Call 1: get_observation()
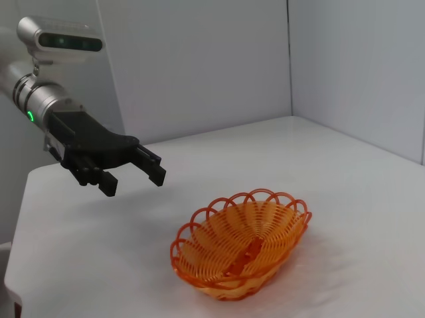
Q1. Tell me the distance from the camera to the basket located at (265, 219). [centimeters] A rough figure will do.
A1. 47 centimeters

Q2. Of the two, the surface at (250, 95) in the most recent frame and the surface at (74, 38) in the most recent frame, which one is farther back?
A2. the surface at (250, 95) in the most recent frame

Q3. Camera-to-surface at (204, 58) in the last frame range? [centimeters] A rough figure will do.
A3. 87 centimeters

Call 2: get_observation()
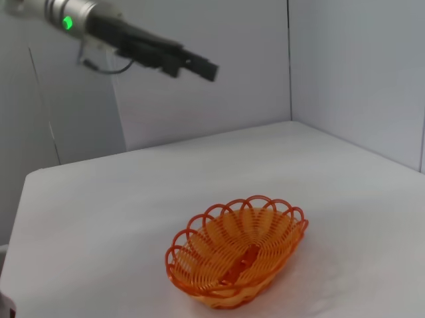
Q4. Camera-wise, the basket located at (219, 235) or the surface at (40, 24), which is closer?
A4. the basket located at (219, 235)

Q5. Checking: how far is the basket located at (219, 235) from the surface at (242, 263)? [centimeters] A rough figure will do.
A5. 5 centimeters

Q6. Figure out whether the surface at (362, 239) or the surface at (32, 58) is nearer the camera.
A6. the surface at (362, 239)

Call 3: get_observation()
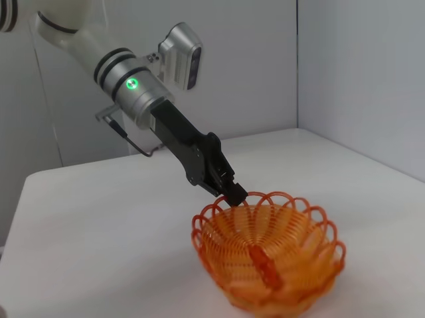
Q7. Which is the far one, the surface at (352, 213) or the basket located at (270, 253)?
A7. the surface at (352, 213)

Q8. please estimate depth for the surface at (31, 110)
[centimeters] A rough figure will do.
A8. 113 centimeters

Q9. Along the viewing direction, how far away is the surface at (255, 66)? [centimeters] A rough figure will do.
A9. 88 centimeters

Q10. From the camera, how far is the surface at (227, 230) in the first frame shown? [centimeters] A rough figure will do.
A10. 46 centimeters

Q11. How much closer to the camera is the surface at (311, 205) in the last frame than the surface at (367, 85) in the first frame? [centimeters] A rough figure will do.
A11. 13 centimeters

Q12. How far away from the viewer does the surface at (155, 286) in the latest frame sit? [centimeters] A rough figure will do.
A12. 42 centimeters

